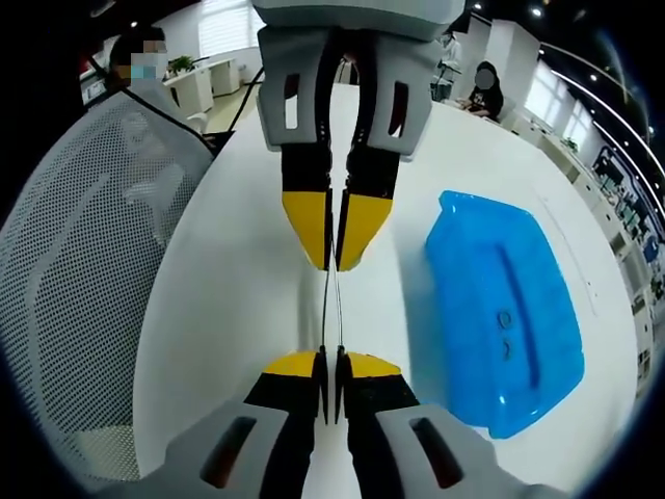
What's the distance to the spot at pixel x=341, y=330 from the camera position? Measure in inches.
Close to 5.4 in.
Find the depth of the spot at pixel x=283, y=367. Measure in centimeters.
8.6 cm from the camera.
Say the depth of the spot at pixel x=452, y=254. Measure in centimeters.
Somewhere near 13.3 cm.
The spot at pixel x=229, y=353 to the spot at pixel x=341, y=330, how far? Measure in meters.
I get 0.075 m.
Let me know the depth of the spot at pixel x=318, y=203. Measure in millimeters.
Maybe 99 mm.
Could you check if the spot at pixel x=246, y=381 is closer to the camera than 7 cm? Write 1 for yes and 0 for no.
0
